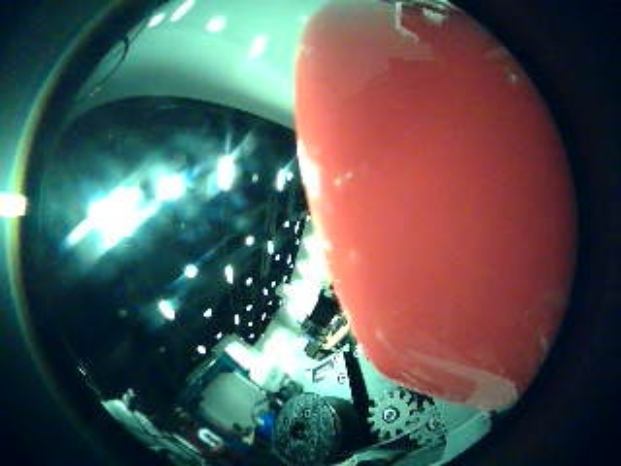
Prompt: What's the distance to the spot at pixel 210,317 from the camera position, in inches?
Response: 130.3 in

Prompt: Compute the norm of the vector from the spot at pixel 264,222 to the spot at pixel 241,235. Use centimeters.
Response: 78.2 cm

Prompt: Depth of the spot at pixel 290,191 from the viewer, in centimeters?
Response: 444.9 cm

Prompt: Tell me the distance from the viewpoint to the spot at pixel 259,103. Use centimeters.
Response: 183.8 cm

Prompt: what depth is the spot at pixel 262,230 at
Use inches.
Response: 160.7 in

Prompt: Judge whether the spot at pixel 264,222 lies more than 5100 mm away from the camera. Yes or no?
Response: no

